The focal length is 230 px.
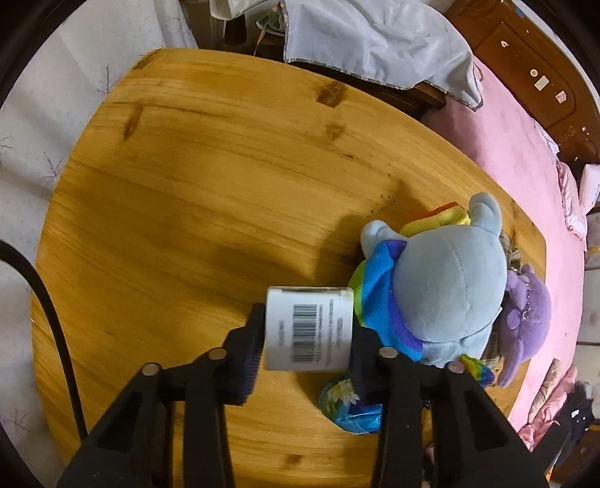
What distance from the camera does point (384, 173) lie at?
16.7 centimetres

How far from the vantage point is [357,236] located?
15.7 centimetres

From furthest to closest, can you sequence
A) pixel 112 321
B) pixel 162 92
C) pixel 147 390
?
pixel 162 92 → pixel 112 321 → pixel 147 390

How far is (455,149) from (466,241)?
15.8 centimetres

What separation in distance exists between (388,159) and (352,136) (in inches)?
1.39

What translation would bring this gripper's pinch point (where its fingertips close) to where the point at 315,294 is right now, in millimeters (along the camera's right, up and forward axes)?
(6, 16, -39)

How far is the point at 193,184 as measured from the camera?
0.142 meters

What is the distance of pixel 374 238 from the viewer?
129mm

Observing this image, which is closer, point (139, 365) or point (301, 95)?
point (139, 365)

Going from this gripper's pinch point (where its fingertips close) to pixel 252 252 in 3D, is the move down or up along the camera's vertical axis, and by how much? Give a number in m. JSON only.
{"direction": "up", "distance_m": 0.032}

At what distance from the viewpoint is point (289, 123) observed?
0.523ft

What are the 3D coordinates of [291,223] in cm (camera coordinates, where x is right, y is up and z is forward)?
(-0.5, 1.7, 15.1)

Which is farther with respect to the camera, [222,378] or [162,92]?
[162,92]

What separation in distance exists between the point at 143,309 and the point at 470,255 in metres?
0.202

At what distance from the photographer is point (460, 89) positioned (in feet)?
1.146

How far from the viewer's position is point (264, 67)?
0.163 meters

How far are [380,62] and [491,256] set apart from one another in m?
0.456

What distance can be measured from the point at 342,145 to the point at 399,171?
51 millimetres

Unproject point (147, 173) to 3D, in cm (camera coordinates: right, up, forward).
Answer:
(-11.4, 5.5, 13.7)

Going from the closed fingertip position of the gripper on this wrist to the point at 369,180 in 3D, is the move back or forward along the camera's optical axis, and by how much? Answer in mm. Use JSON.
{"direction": "forward", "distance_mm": 33}

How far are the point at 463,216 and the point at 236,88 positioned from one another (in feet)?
0.643

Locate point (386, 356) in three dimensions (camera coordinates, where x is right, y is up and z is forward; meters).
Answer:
(0.032, -0.040, 0.074)

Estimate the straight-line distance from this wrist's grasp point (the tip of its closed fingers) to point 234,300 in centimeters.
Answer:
4.2

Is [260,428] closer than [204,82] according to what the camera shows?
Yes

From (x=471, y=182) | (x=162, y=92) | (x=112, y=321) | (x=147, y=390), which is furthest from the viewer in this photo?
(x=471, y=182)

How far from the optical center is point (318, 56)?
35.3cm

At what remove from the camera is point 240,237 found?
14.4cm
